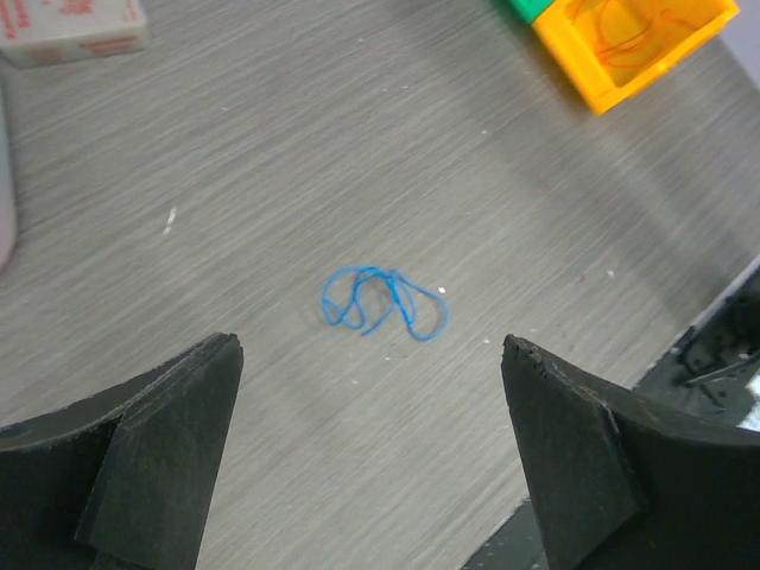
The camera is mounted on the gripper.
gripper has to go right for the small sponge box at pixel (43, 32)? No
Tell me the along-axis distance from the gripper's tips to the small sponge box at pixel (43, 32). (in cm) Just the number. 30.5
